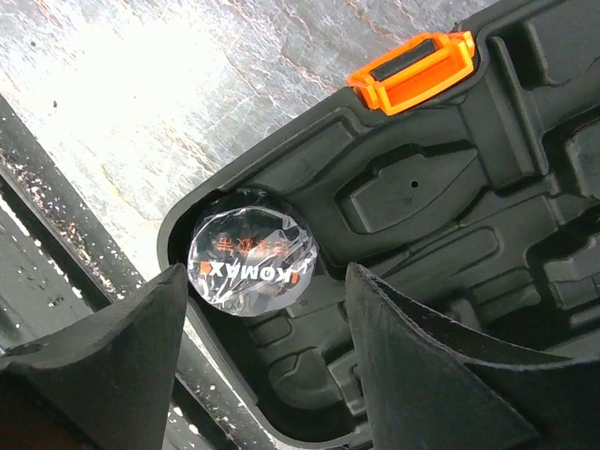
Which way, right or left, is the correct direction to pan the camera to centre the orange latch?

right

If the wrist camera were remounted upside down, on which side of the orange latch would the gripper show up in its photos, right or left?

right

